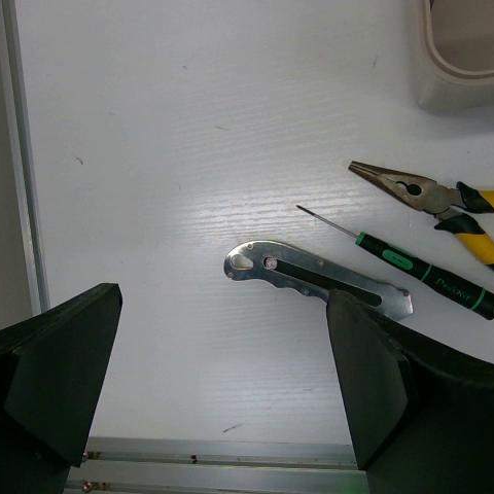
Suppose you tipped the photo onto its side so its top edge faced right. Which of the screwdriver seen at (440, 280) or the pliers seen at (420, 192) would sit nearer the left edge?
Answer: the screwdriver
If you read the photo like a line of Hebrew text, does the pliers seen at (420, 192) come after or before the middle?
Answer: before
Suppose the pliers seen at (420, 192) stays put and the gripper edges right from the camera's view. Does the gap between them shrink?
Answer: yes
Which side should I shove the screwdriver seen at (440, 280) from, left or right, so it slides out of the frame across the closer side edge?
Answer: left
